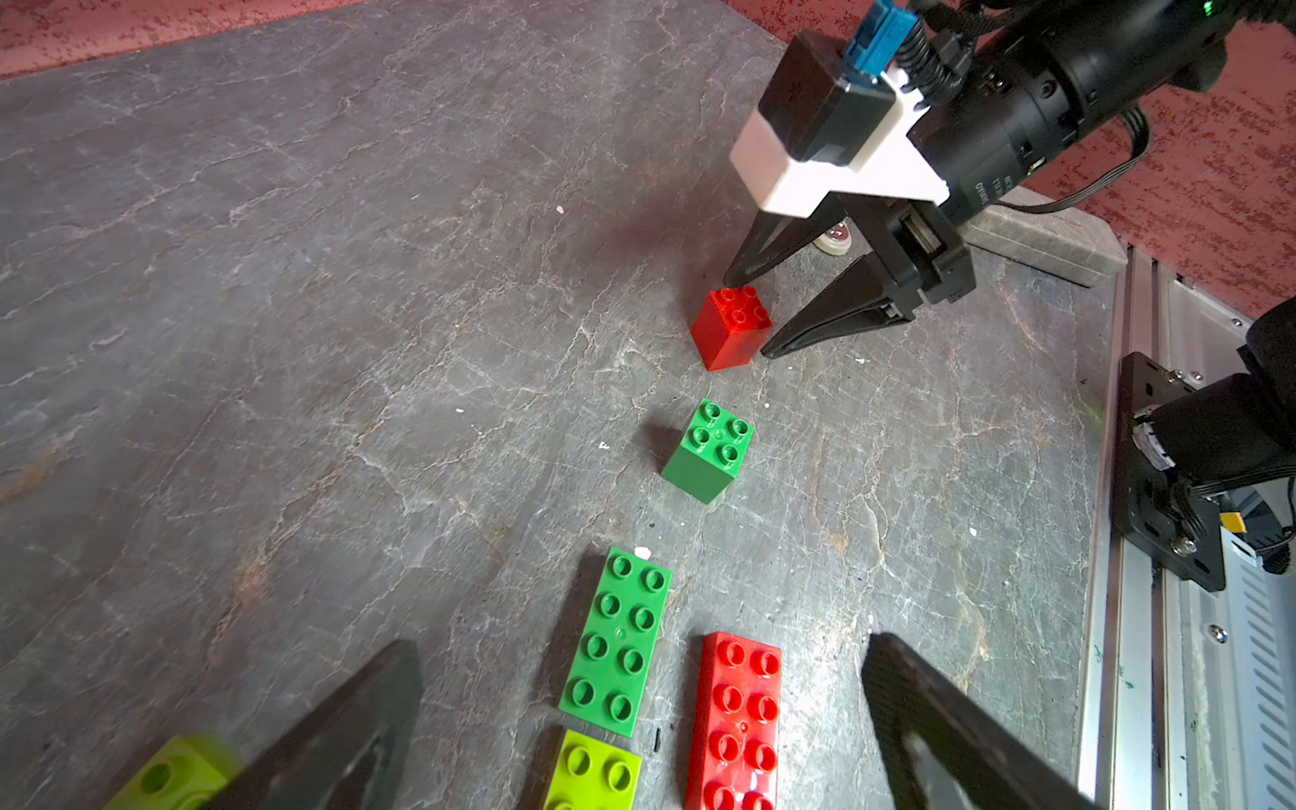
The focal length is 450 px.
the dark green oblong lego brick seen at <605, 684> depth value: 18.6 cm
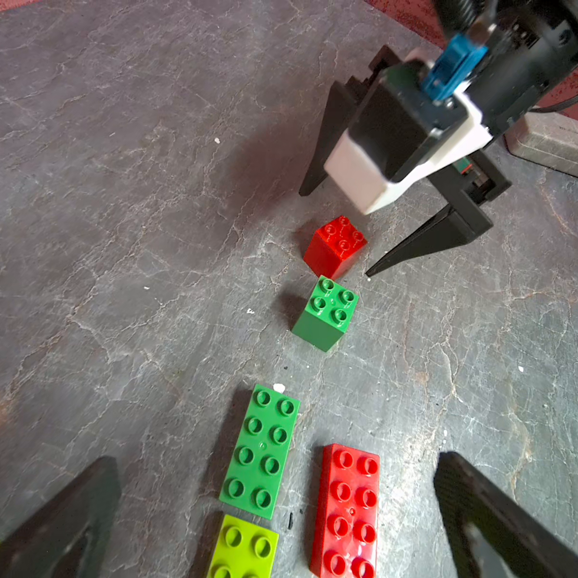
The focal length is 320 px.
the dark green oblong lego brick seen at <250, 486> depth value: 18.5 cm
